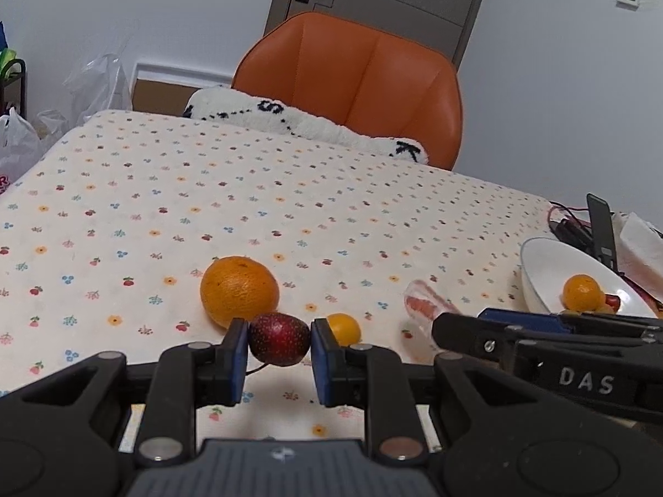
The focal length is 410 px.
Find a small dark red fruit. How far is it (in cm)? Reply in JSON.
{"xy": [279, 338], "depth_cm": 14.1}
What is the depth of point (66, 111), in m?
1.544
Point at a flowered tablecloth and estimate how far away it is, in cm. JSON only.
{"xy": [176, 216], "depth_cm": 30.2}
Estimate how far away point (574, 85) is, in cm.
100.2
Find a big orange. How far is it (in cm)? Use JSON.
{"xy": [239, 290], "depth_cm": 20.5}
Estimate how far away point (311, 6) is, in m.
1.463
